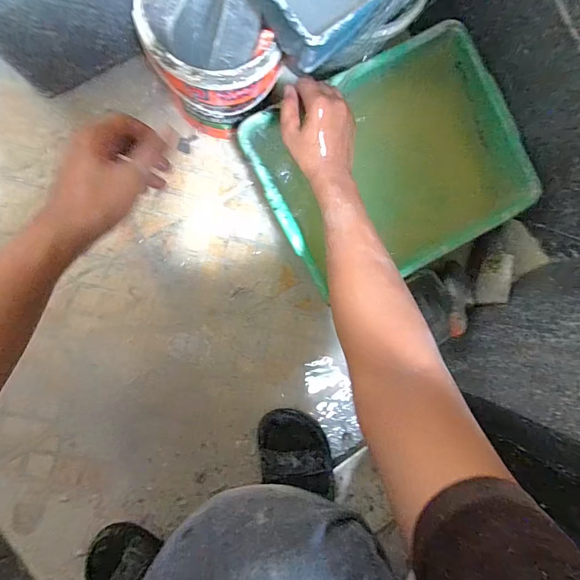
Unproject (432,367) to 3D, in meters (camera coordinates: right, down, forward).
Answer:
(0.127, 0.069, 0.313)

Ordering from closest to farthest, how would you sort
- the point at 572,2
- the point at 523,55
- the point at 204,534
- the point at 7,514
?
the point at 204,534, the point at 572,2, the point at 523,55, the point at 7,514

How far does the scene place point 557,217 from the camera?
58.8cm

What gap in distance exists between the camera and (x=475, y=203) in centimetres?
61.1

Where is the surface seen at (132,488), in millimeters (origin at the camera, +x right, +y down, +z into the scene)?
(-267, 338, 598)

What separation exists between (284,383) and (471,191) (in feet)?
1.542

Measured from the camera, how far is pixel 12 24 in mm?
444

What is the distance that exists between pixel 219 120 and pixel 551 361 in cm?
55.0

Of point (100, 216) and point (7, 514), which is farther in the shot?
point (7, 514)

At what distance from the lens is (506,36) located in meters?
0.494

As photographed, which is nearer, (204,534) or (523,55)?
(204,534)

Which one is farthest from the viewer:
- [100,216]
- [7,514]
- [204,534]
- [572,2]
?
[7,514]

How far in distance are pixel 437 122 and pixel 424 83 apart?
0.065 meters

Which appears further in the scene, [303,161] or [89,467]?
[89,467]

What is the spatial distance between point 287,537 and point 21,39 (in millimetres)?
646

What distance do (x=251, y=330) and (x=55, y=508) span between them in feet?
1.410

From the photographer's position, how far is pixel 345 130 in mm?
434

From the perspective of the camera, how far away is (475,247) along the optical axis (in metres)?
0.659

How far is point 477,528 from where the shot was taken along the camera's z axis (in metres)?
0.198

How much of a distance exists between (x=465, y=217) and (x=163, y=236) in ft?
1.746

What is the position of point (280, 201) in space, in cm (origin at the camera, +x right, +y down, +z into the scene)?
(-1.4, -12.6, 50.4)

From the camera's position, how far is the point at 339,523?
8.48 inches

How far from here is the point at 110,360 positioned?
0.607 metres
